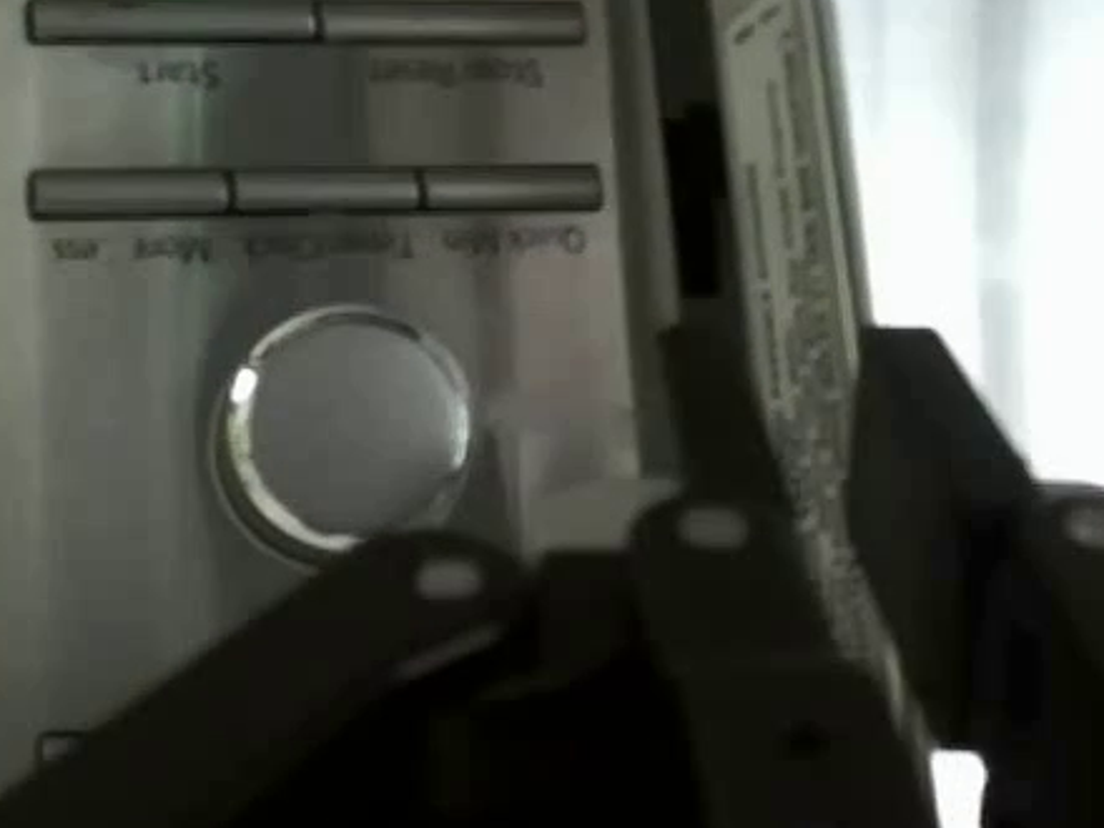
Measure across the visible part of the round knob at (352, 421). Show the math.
True size ≈ 2.9 cm
Edges: (217, 465), (468, 385)
Apparent size = √((468 - 217)² + (465 - 385)²) = 263 px
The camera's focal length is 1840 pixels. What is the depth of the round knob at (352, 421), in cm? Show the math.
Distance = focal length × true size / apparent size = 1840 × 2.9 / 263 = 20.3 cm
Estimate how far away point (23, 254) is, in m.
0.211
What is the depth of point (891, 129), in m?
0.198
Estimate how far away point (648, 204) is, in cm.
22.9
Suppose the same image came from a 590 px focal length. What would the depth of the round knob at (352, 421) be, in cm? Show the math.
Distance = focal length × true size / apparent size = 590 × 2.9 / 263 = 6.5 cm
